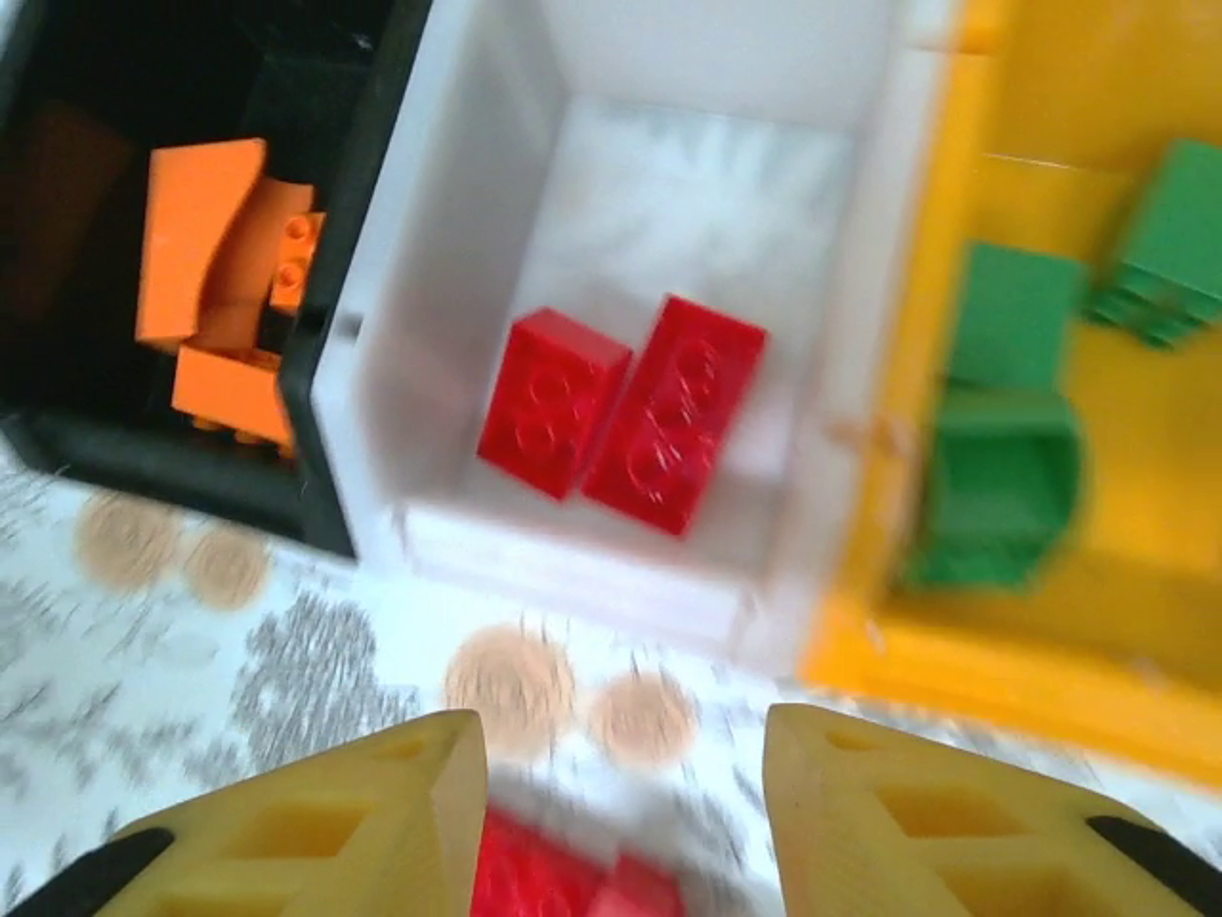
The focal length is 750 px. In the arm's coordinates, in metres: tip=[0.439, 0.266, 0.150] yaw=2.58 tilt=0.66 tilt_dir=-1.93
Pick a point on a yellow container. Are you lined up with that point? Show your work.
Yellow container: at (1066, 94)
Going straight down, the gripper lands at: (691, 668)
Gap right in the image ≈ 0.106 m
Gap up in the image ≈ 0.147 m
Image right, in the arm's axes = (cos(yaw), sin(yaw)) = (cos(2.58), sin(2.58)) = (-0.846, 0.533)
Image up, in the arm's axes = (-sin(yaw), cos(yaw)) = (-0.533, -0.846)
Move = gap right × image right + gap up × image up = 0.106 × (-0.846, 0.533) + 0.147 × (-0.533, -0.846) = (-0.168, -0.068) m
New position = tip + move = (0.439, 0.266) + (-0.168, -0.068) = (0.271, 0.198) m
Distance to move = √((-0.168)² + (-0.068)²) = 0.181 m
Lined up (within 0.02 m)? 0.181 ≥ 0.02, so no
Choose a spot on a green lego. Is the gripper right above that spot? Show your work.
Green lego: at (1020, 300)
Going straight down, the gripper lands at: (691, 668)
Gap right in the image ≈ 0.091 m
Gap up in the image ≈ 0.092 m
Image right, in the arm's axes = (cos(yaw), sin(yaw)) = (cos(2.58), sin(2.58)) = (-0.846, 0.533)
Image up, in the arm's axes = (-sin(yaw), cos(yaw)) = (-0.533, -0.846)
Move = gap right × image right + gap up × image up = 0.091 × (-0.846, 0.533) + 0.092 × (-0.533, -0.846) = (-0.126, -0.029) m
New position = tip + move = (0.439, 0.266) + (-0.126, -0.029) = (0.313, 0.237) m
Distance to move = √((-0.126)² + (-0.029)²) = 0.129 m
Lined up (within 0.02 m)? 0.129 ≥ 0.02, so no
